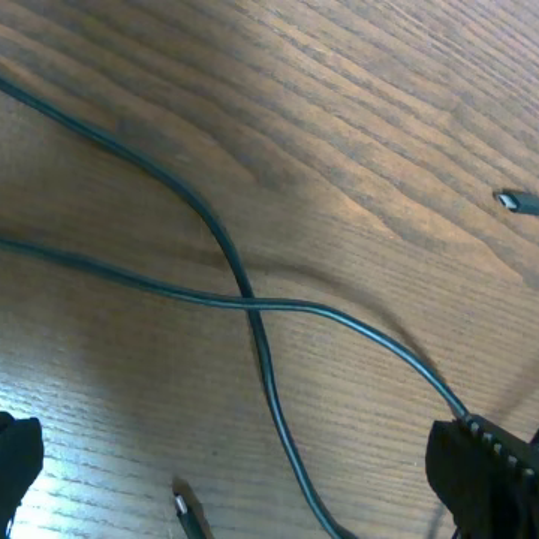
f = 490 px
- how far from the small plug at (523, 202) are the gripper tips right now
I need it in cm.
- 23.6 cm
